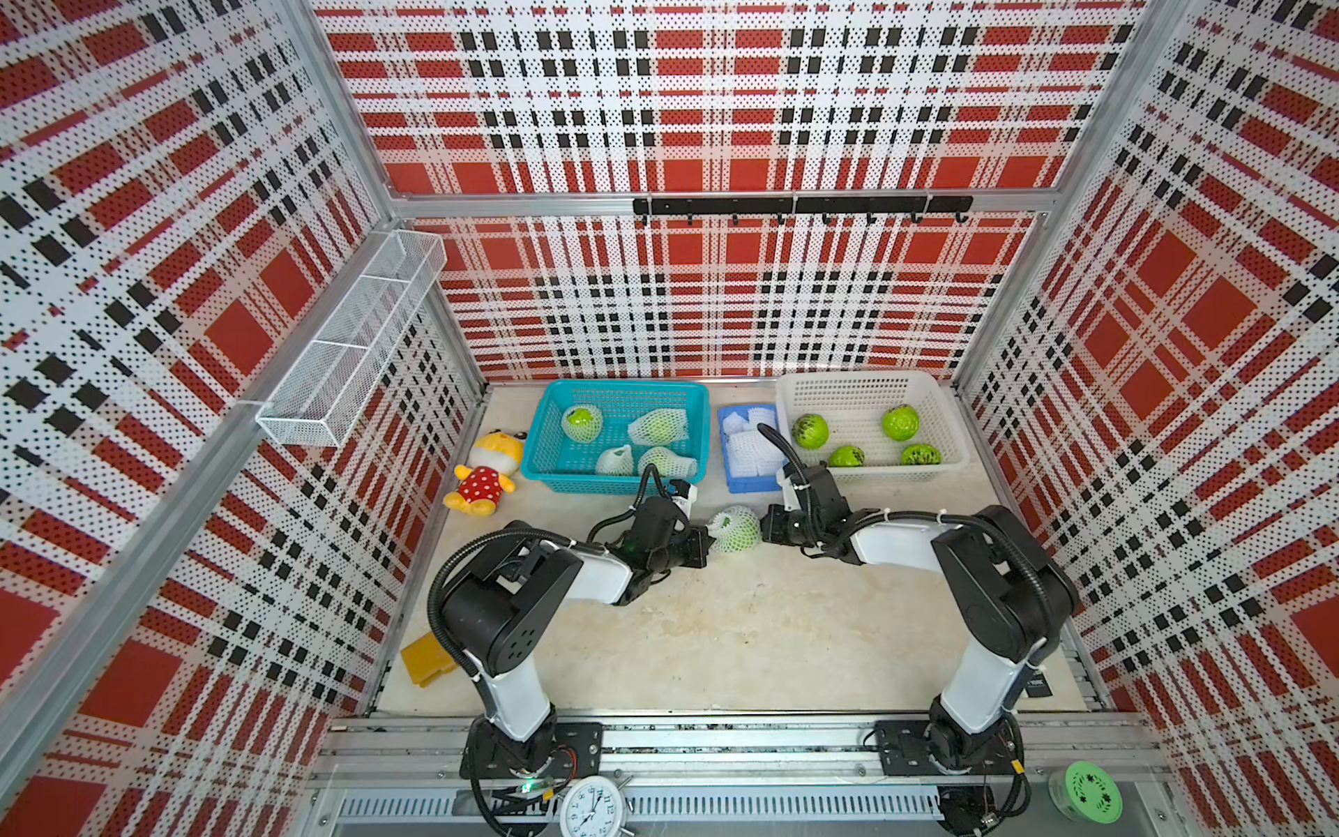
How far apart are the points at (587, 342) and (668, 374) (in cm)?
21.5
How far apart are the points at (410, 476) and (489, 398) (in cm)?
28.6
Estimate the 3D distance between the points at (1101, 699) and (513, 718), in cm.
90.8
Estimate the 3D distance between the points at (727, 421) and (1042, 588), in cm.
72.3
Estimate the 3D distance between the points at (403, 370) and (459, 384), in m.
0.23
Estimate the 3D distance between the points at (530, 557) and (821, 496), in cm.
42.6
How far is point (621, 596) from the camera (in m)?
0.69
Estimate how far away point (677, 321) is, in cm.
116.1
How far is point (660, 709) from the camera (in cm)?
79.7
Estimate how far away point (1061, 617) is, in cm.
49.3
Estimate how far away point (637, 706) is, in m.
0.79
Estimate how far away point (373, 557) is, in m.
0.89
